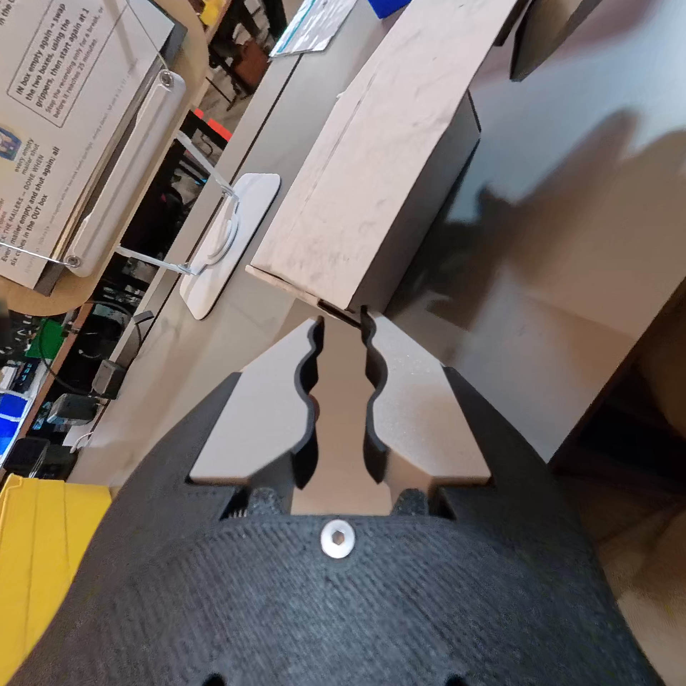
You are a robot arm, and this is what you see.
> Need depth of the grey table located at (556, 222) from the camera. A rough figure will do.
6 inches
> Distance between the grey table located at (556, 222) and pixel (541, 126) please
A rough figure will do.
3 inches
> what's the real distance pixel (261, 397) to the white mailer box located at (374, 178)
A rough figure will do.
4 inches
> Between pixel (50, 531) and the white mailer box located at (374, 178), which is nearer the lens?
the white mailer box located at (374, 178)
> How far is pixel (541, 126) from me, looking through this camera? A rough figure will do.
7 inches
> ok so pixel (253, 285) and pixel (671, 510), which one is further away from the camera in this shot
pixel (253, 285)
